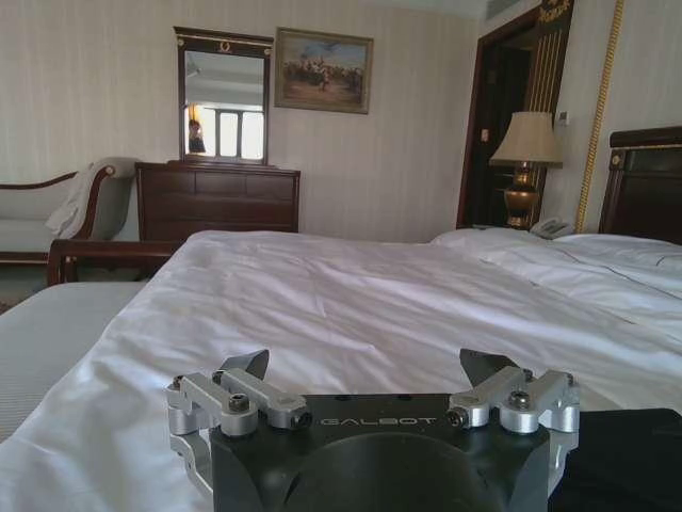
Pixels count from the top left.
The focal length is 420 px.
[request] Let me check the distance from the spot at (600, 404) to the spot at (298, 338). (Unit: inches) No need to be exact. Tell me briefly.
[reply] 18 inches or so.
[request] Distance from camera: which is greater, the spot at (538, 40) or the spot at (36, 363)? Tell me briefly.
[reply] The more distant is the spot at (538, 40).
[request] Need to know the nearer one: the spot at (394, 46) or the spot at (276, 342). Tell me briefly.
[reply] The nearer one is the spot at (276, 342).
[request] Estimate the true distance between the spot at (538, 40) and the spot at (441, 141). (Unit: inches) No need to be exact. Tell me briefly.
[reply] Around 45 inches.
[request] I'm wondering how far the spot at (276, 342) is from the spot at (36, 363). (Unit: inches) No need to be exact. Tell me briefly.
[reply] 25 inches or so.
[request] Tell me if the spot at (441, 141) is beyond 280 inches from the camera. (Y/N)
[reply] N.
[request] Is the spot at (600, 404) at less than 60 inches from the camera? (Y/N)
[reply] Y.
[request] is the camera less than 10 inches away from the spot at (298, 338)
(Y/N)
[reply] N.
